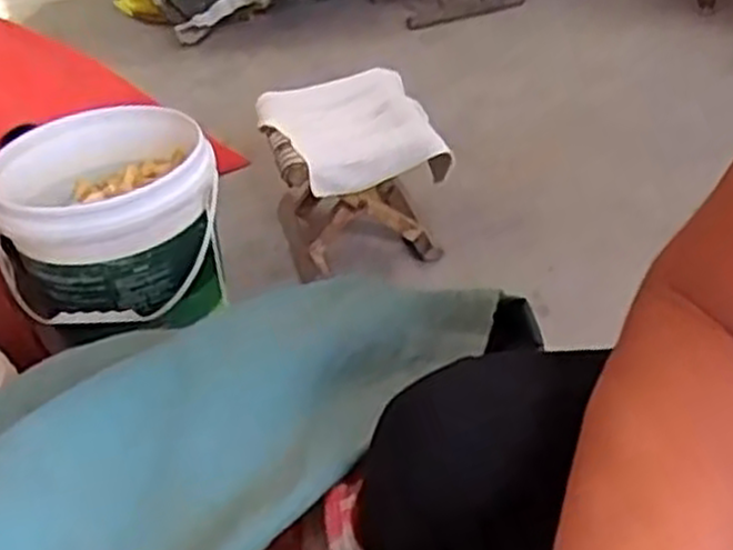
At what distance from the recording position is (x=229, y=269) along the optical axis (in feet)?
4.040

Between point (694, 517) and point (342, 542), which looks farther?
point (342, 542)

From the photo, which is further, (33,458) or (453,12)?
(453,12)

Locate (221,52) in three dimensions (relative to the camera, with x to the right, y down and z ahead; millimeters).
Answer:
(-328, -504, 1936)

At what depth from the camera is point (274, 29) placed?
2.018 m

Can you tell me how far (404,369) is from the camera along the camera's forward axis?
21.09 inches

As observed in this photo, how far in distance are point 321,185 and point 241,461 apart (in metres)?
0.640

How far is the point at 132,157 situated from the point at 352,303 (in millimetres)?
677

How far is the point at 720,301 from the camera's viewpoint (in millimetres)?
333

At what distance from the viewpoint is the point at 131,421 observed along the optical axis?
503mm

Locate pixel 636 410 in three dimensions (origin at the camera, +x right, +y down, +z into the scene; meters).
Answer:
(0.101, 0.051, 0.319)

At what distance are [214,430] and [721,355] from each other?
11.59 inches

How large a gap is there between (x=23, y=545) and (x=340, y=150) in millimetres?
743

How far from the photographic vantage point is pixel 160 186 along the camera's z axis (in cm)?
94.9

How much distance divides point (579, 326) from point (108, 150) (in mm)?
652

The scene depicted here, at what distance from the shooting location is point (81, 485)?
47.1 centimetres

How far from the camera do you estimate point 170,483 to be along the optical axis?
19.16 inches

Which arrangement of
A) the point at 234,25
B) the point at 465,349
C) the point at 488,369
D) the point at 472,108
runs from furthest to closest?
1. the point at 234,25
2. the point at 472,108
3. the point at 465,349
4. the point at 488,369

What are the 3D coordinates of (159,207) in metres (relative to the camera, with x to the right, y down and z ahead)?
(-0.232, -0.076, 0.955)

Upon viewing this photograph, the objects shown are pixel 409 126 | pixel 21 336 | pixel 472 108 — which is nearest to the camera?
pixel 21 336

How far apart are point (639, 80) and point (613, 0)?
0.454 metres

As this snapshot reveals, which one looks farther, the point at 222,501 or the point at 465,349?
the point at 465,349

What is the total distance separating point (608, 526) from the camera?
30.2 centimetres
